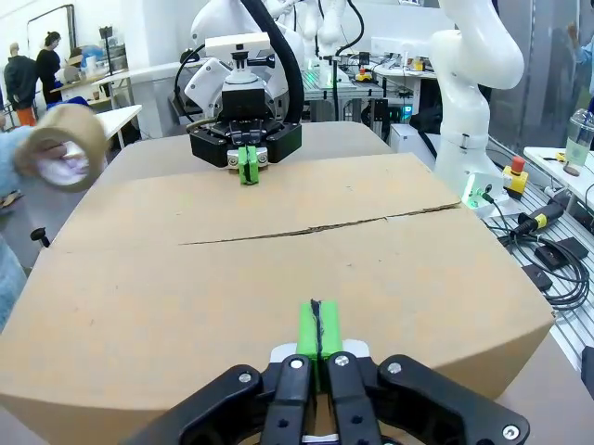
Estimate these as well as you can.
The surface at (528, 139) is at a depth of 2869 mm.
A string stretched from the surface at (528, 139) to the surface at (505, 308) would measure 3693 mm.
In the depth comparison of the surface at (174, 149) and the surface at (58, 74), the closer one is the surface at (174, 149).
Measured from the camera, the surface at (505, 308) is 167 mm away.
